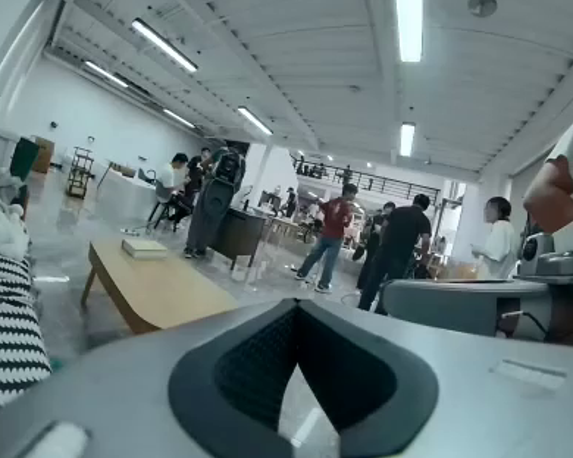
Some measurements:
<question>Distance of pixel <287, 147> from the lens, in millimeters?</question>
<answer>Its depth is about 4506 millimeters.</answer>
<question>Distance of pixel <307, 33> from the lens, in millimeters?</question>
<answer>Its depth is about 1801 millimeters.</answer>
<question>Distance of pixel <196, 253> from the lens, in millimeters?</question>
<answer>Its depth is about 2730 millimeters.</answer>
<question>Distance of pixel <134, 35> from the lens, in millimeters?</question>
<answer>Its depth is about 2331 millimeters.</answer>
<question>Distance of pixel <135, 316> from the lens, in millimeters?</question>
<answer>Its depth is about 670 millimeters.</answer>
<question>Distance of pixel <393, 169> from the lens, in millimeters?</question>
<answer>Its depth is about 4250 millimeters.</answer>
